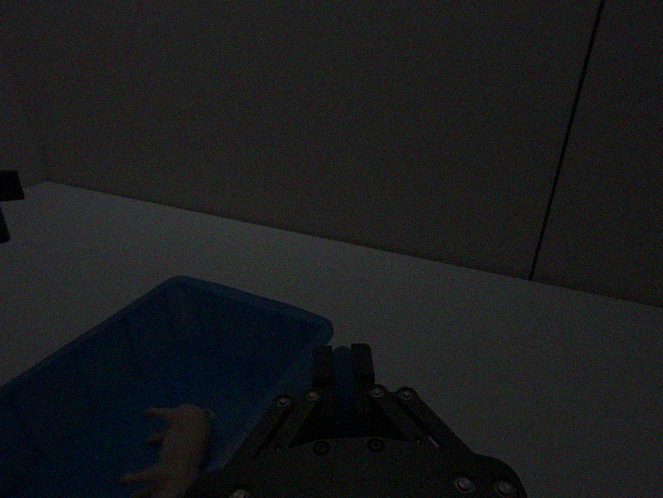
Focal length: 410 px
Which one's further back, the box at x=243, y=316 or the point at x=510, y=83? point at x=510, y=83
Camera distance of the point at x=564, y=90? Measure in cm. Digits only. 42.3
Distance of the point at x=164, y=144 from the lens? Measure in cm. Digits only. 69.9
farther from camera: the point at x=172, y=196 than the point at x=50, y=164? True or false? false
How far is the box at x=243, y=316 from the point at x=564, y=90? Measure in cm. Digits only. 39.9
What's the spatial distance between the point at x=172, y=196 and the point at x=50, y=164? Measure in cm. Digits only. 34.6
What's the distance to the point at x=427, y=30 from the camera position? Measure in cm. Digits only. 45.4
